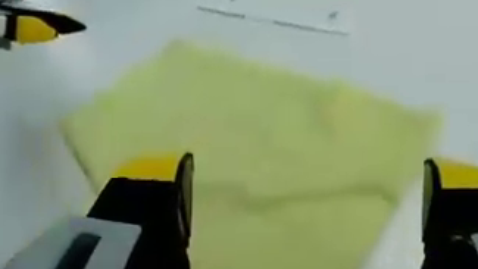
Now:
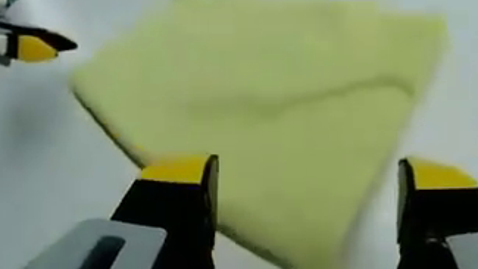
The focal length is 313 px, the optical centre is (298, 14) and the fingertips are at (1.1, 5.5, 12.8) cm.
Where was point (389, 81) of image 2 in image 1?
[371, 188]
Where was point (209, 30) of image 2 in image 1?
[200, 95]
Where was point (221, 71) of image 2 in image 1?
[208, 148]
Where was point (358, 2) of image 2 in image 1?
[350, 83]
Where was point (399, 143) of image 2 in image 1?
[370, 257]
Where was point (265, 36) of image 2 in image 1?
[254, 113]
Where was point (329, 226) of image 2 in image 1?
out of view
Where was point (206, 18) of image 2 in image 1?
[198, 78]
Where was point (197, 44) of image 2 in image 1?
[187, 111]
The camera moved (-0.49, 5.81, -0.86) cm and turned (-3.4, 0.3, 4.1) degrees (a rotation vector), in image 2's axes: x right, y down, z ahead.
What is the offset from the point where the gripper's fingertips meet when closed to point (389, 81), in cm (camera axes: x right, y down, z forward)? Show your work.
In image 1: (371, 188)
Lens distortion: too large to triangulate
Depth by eye ≈ 20.0 cm
Right of the camera ≈ 6.1 cm
Down from the camera ≈ 4.5 cm
From the fingertips = (right, down, depth) - fingertips = (6.1, 4.5, 20.0) - (1.1, 5.5, 12.8) = (5.0, -1.0, 7.2) cm
Would the fingertips close on that exact spot? no
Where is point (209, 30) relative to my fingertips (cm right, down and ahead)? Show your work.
In image 1: (200, 95)
Lens distortion: too large to triangulate
Depth by eye ≈ 32.6 cm
Right of the camera ≈ -9.5 cm
Down from the camera ≈ 1.7 cm
From the fingertips = (right, down, depth) - fingertips = (-9.5, 1.7, 32.6) - (1.1, 5.5, 12.8) = (-10.6, -3.8, 19.8) cm
Would the fingertips close on that exact spot? no
